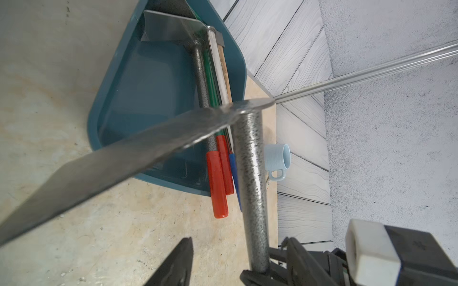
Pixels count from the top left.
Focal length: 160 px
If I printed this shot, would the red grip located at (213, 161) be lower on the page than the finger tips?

No.

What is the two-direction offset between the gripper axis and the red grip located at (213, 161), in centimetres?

3.6 centimetres to the left / 5.2 centimetres down.

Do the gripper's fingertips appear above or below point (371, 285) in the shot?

Above.

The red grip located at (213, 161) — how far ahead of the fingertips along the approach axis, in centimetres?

Approximately 17.9 centimetres.

